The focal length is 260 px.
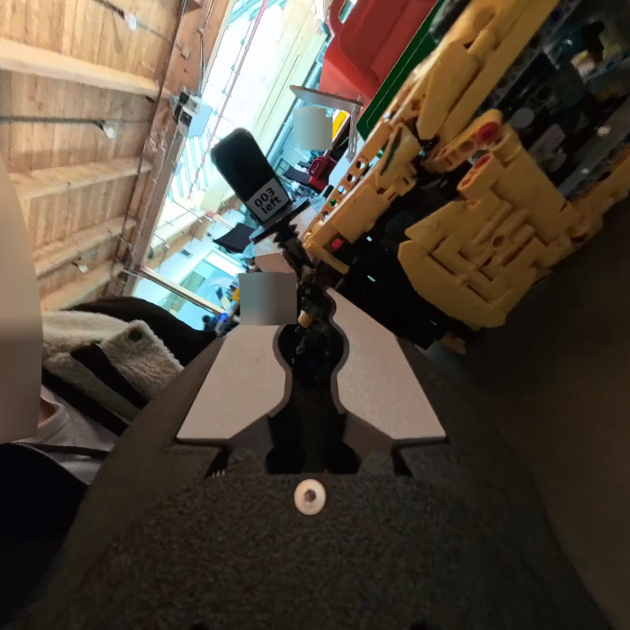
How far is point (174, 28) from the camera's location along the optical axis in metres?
3.74

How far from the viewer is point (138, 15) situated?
318.4 cm

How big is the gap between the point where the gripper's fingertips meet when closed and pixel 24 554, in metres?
0.28

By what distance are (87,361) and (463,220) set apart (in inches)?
14.17

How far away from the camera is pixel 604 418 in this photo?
3.96 inches

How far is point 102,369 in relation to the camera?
0.936ft

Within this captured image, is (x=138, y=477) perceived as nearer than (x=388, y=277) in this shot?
Yes

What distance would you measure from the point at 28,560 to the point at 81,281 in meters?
6.04

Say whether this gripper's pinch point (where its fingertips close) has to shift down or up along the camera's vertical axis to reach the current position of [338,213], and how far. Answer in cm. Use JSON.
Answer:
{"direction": "up", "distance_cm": 3.3}

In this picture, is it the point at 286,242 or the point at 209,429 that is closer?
the point at 209,429

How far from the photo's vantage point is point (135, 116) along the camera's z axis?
3.98 m

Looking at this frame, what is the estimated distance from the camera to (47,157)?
3148 millimetres

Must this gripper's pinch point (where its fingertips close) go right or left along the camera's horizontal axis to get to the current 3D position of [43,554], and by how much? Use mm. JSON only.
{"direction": "left", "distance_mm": 198}

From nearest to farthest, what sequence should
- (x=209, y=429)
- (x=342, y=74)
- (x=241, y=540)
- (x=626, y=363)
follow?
(x=241, y=540)
(x=209, y=429)
(x=626, y=363)
(x=342, y=74)

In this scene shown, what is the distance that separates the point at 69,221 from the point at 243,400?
538.8 centimetres

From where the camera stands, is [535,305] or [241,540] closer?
[241,540]

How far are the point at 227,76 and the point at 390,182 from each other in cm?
636.7

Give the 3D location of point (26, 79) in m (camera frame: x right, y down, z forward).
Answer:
(-2.754, -2.246, 2.526)

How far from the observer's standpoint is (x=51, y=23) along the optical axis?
8.102 feet

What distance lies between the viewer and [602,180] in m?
0.12

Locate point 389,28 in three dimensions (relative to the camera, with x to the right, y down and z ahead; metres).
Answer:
(0.215, -0.827, 0.762)

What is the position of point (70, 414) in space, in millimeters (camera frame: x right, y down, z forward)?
(-252, 103, 272)

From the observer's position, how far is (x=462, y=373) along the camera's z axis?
0.16 meters

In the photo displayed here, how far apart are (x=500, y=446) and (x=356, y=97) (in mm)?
1172

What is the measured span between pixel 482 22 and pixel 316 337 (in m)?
0.15

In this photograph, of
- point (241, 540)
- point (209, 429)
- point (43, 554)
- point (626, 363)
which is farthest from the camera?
point (43, 554)

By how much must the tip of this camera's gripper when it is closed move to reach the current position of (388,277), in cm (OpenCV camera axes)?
(4.0, -0.5, -1.0)
